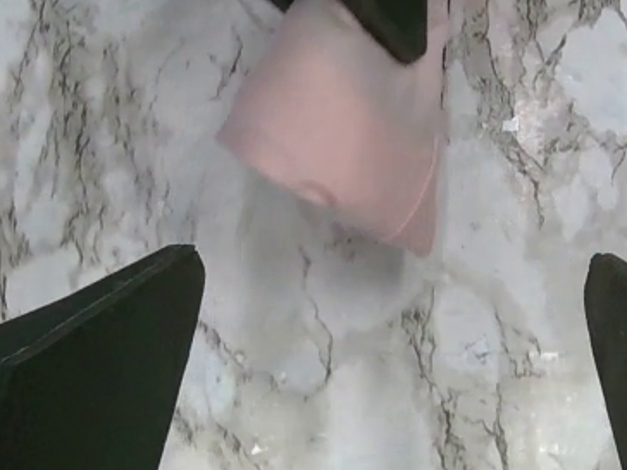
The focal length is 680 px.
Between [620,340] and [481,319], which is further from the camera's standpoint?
[481,319]

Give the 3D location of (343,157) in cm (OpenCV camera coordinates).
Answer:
(0.9, -2.3, 19.9)

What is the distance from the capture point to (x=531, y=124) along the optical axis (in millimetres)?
275

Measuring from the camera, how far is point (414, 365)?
270 millimetres

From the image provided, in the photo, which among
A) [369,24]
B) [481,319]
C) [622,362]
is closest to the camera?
[622,362]

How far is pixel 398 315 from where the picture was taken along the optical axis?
0.272 meters

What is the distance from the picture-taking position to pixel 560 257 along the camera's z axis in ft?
0.883

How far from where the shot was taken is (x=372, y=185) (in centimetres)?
20.7

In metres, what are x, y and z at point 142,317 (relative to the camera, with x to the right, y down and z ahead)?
(-0.030, 0.014, 0.126)

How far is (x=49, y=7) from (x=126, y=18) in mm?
33

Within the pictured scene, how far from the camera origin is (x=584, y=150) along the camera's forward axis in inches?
10.72

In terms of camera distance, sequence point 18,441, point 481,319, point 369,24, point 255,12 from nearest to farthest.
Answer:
point 18,441
point 369,24
point 481,319
point 255,12

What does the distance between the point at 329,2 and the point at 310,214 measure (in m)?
0.103

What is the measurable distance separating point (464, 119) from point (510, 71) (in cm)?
3.0

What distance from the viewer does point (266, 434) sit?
27.2 cm

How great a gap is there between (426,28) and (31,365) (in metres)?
0.169

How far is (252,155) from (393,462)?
13.9 cm

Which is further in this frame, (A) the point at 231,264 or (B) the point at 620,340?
(A) the point at 231,264

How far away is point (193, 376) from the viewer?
27.7 centimetres

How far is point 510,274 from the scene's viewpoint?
0.270 meters

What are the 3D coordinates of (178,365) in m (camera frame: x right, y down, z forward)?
(-0.027, 0.027, 0.145)

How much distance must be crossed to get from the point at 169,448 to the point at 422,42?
0.180m

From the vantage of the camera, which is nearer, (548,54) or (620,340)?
(620,340)
